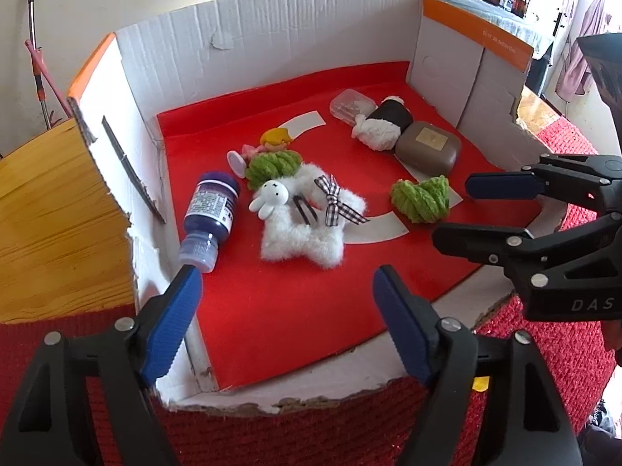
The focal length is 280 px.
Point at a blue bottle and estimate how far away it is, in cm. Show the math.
Position in the image: (209, 216)
Edges: (186, 213), (231, 228)
Span in pixels = √((231 − 186)² + (228 − 213)²) = 47 px
Real span ≈ 2.6 cm
Depth = focal length × real span ÷ span in pixels = 280 × 2.6 ÷ 47 = 15.5 cm
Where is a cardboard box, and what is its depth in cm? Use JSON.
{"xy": [171, 60], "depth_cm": 17.8}
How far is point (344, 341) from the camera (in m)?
0.121
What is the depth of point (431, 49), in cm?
22.4
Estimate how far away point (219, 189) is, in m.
0.157
